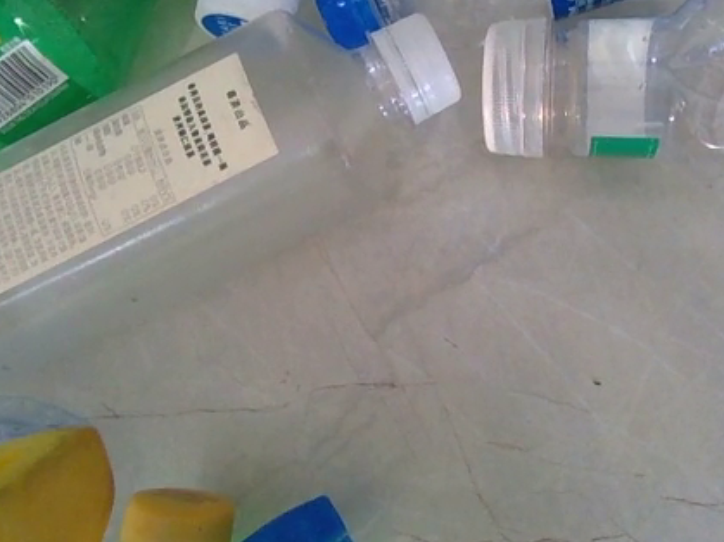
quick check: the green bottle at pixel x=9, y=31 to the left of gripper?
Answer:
Yep
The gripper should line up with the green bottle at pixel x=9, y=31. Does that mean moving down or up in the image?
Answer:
Up
